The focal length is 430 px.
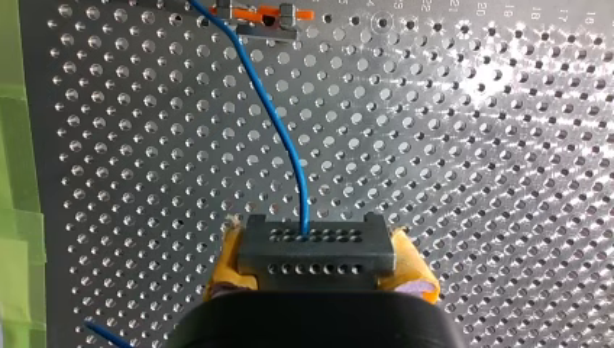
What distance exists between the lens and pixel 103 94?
0.334 meters

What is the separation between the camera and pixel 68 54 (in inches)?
12.80

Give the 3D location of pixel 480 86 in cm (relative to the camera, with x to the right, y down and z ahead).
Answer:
(13.0, -7.6, 33.3)

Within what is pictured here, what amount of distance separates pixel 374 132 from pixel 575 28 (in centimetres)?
16.3

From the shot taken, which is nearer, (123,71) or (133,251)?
(123,71)

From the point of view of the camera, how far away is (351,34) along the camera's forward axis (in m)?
0.321

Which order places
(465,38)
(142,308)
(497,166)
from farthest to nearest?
(142,308), (497,166), (465,38)

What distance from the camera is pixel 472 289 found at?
0.384 m

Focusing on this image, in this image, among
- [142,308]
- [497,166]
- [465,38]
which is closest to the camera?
[465,38]

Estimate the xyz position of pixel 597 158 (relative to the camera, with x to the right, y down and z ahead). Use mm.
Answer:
(230, -22, 349)

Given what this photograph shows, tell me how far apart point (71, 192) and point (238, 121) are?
0.150 metres

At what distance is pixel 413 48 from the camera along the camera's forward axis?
0.324m

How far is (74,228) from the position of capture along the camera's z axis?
368 millimetres

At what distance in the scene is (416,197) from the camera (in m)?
0.359

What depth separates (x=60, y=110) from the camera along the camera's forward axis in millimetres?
337

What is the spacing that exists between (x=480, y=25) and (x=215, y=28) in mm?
193

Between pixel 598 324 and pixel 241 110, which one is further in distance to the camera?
pixel 598 324

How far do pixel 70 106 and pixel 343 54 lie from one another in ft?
0.699

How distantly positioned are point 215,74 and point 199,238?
136mm

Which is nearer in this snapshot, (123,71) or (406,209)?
(123,71)

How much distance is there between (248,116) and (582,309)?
338 millimetres

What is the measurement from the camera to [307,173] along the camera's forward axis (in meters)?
0.352

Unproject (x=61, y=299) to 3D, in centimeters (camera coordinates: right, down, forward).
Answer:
(-21.8, 10.0, 38.7)
